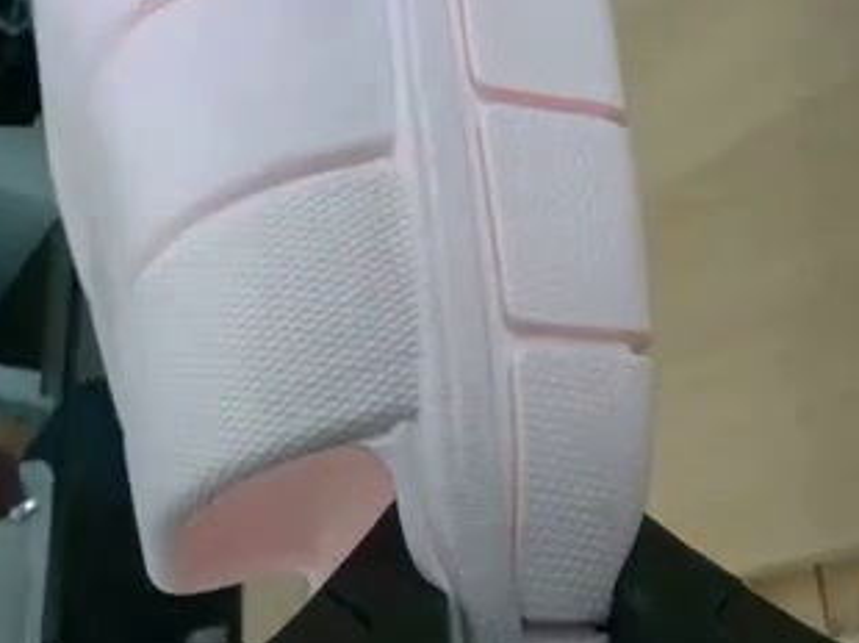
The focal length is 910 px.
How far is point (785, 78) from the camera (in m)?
0.28
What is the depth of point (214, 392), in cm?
8.9
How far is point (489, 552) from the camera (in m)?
0.08
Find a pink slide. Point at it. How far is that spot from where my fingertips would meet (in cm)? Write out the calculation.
Where the fingertips would meet: at (525, 511), depth ≈ 10.9 cm
Pink slide: at (325, 26), depth ≈ 8.9 cm
Forward = object depth − fingertip depth = 8.9 − 10.9 = -2.0 cm
Right of the fingertips ≈ -2.2 cm
Down from the fingertips ≈ -5.1 cm
Straight-line distance = √(forward² + right² + down²) = √((-2.0)² + (-2.2)² + (-5.1)²) = 5.9 cm
